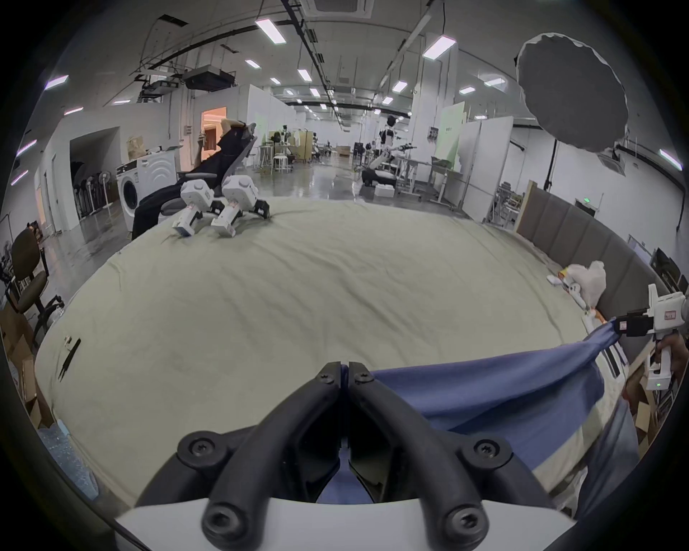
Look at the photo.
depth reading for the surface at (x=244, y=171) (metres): 4.70
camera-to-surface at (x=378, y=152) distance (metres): 3.67
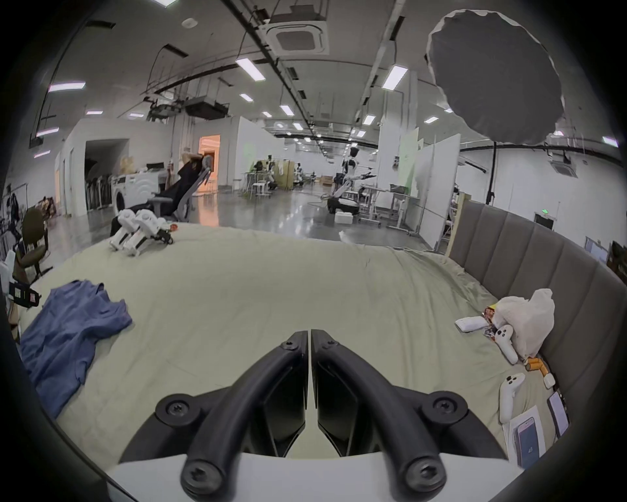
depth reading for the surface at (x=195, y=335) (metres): 0.31
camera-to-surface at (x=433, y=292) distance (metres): 0.55
